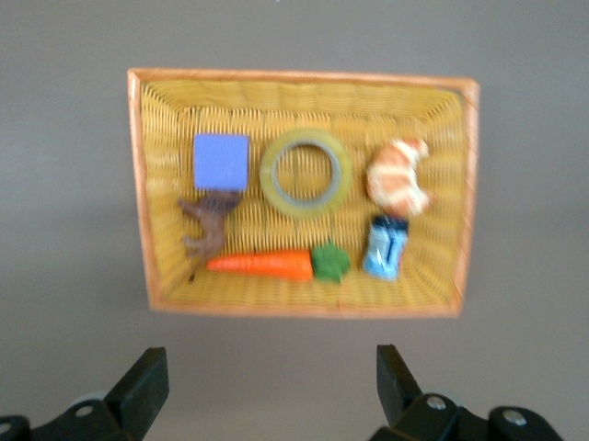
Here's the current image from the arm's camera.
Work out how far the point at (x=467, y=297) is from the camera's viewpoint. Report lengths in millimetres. 515
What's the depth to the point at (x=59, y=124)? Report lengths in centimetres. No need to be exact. 46
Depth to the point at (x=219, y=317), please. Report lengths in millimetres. 510
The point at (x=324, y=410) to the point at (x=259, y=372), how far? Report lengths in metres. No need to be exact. 0.12
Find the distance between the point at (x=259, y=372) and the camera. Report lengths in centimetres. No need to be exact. 53
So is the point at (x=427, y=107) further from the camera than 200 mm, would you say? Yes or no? yes
